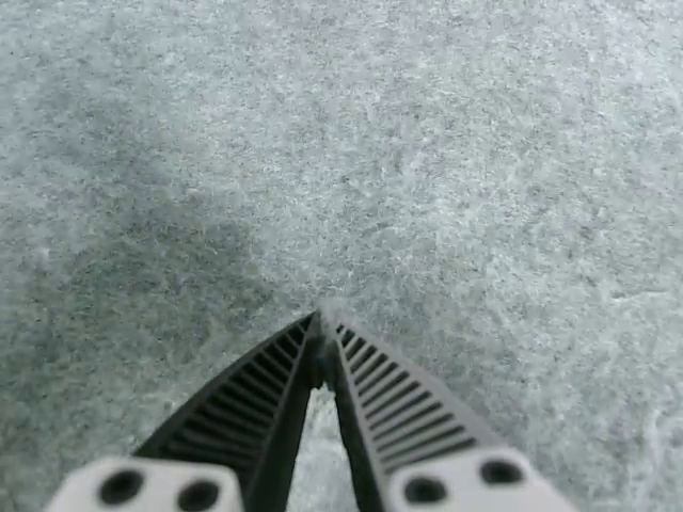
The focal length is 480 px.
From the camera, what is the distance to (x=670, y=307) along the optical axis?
203 mm

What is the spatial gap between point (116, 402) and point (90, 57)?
15.8 cm

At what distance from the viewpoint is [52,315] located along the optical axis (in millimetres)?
178

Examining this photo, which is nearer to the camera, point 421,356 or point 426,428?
point 426,428

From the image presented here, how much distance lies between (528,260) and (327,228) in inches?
3.40

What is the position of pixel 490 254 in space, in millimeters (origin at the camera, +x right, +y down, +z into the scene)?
(63, 0, 203)

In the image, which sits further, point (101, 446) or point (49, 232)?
point (49, 232)

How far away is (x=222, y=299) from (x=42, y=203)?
0.084 m

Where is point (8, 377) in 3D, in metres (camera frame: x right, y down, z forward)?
(-0.117, 0.043, 0.169)

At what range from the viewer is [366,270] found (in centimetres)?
19.3

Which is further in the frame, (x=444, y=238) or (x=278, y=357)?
(x=444, y=238)

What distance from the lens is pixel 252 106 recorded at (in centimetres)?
22.1

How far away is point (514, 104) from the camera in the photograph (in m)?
0.236

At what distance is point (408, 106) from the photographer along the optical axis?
229 mm

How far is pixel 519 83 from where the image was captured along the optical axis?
241 mm

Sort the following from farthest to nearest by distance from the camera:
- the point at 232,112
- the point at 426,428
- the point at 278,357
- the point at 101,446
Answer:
1. the point at 232,112
2. the point at 101,446
3. the point at 278,357
4. the point at 426,428

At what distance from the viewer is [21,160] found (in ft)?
0.657

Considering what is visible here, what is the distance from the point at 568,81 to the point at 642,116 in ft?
0.133

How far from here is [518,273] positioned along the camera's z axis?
0.660ft

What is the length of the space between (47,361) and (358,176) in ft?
0.456

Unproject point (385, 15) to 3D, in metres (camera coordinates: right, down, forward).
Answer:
(0.023, -0.124, 0.250)

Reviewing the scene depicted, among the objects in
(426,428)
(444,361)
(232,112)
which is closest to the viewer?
(426,428)

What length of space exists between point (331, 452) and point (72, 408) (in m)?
0.091
